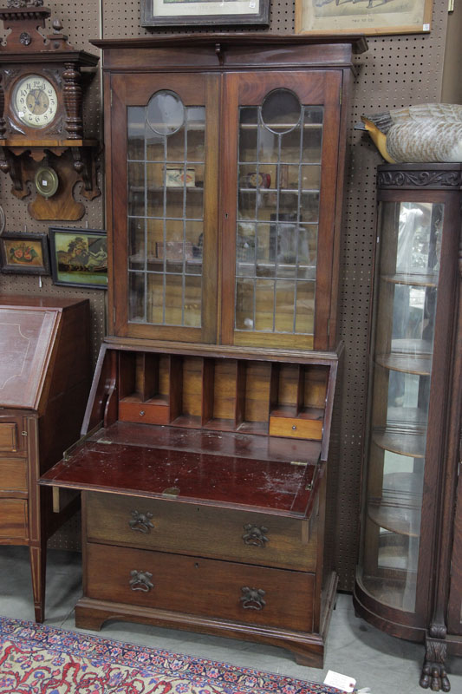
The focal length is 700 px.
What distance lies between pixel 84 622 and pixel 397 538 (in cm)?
137

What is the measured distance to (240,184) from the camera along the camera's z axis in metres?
2.78

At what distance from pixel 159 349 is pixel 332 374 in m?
0.73

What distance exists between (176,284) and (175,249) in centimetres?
14

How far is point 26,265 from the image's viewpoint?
3430 millimetres

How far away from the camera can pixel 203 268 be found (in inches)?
113

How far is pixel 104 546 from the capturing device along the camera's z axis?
2.90m

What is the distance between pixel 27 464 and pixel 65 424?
31cm

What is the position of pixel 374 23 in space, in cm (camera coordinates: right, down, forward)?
(59, -132, 286)

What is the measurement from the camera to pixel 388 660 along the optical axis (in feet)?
9.34

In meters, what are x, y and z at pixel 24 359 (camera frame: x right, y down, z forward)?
(-0.87, 0.05, 2.94)

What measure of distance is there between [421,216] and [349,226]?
0.47 metres

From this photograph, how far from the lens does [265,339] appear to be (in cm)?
285

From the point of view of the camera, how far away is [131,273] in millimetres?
2947

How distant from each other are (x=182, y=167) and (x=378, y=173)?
78cm

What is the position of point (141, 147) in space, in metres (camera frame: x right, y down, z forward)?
(-0.36, -0.82, 2.85)

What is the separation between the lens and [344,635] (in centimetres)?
301

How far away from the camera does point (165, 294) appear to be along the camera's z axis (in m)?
2.94
